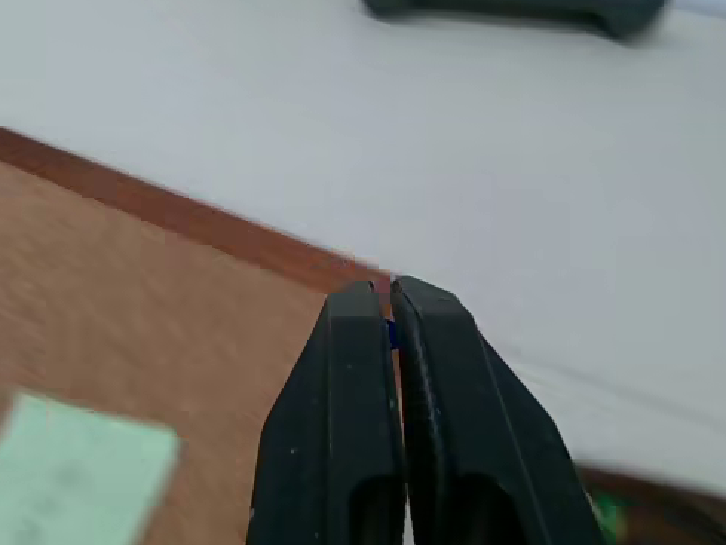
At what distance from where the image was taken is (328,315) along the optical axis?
0.080 meters

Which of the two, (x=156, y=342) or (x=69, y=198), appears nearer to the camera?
(x=156, y=342)

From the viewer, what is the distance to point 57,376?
0.177 meters

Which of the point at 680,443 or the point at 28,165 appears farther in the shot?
the point at 28,165

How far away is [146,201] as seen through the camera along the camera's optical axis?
234 millimetres

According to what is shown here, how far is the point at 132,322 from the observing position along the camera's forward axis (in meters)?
0.194

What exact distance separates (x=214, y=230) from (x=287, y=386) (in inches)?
6.52

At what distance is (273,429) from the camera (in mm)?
66

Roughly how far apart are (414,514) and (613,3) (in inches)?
17.25

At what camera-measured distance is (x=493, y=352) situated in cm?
7.6

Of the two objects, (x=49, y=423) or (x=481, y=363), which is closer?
(x=481, y=363)

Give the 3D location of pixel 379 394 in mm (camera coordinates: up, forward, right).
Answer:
(-14, 67, 2)

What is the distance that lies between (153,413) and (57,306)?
5.7cm

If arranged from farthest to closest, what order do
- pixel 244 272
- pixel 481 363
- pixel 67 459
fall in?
pixel 244 272 > pixel 67 459 > pixel 481 363

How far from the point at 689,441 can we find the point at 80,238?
22.6 centimetres

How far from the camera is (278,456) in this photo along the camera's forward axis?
0.206 ft

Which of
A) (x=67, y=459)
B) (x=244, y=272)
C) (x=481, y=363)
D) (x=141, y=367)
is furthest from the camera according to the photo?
(x=244, y=272)

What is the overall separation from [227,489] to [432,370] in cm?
11.1

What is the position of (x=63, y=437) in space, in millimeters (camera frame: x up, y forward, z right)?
(-48, 164, -86)

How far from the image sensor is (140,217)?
0.747 ft

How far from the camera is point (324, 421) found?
0.065m

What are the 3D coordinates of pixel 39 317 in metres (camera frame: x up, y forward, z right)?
(-0.015, 0.191, -0.110)
